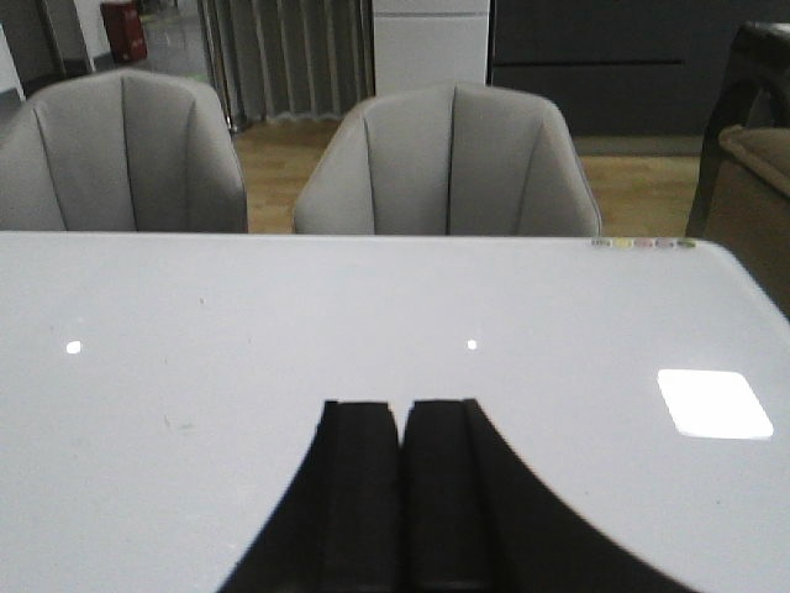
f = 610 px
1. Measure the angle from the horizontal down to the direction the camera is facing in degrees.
32
